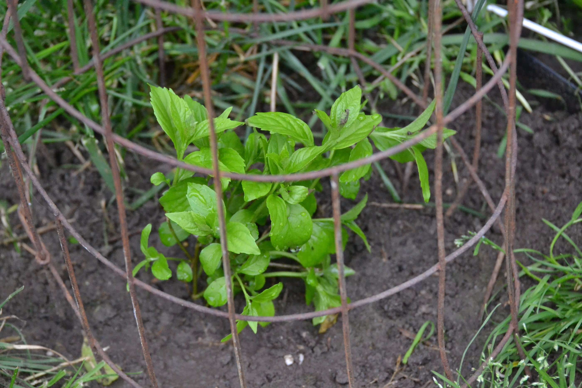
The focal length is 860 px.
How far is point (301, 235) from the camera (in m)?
0.780
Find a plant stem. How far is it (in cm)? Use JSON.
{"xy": [195, 271], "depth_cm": 90.0}
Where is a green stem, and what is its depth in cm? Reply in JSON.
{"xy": [285, 274], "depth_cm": 88.1}
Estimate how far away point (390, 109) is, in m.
1.074
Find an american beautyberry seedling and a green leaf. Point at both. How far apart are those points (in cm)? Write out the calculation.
American beautyberry seedling: pixel (262, 203), depth ≈ 81.9 cm
Green leaf: pixel (283, 126), depth ≈ 76.9 cm
Offset across the image ≈ 7.3 cm
Depth offset = 81.9 - 76.9 = 5.0 cm
Straight-line distance = √(offset across the image² + depth offset²) = √(7.3² + 5.0²) = 8.8 cm
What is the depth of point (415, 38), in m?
1.079
